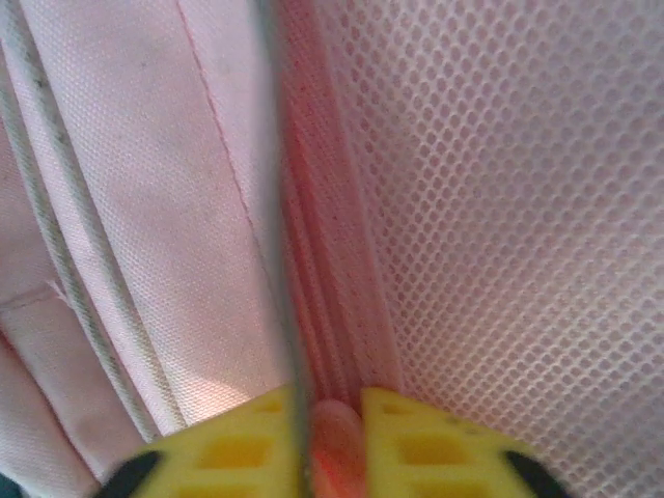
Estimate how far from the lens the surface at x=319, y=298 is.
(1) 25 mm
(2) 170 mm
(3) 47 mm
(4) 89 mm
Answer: 4
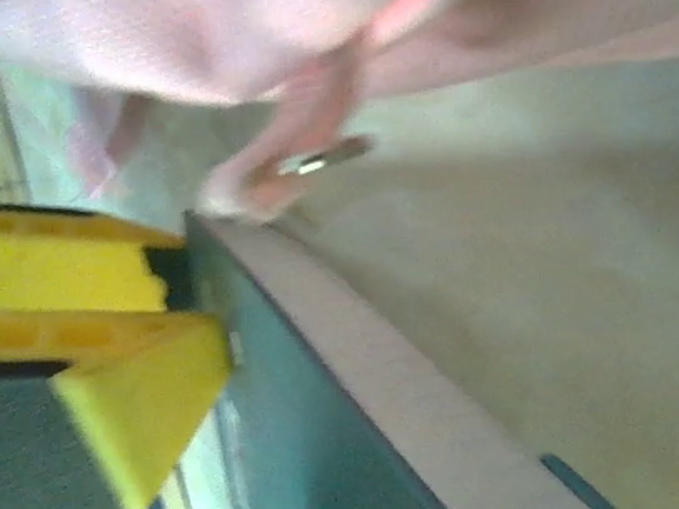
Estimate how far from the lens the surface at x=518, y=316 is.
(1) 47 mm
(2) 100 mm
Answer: 2
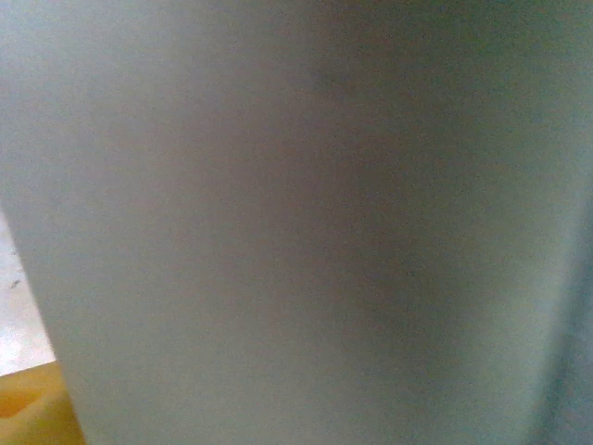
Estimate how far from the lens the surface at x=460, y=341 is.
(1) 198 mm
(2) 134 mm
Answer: 2
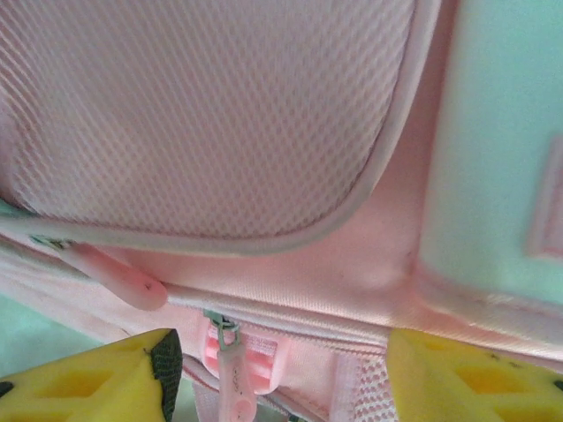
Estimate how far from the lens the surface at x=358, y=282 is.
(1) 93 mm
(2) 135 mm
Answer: 1
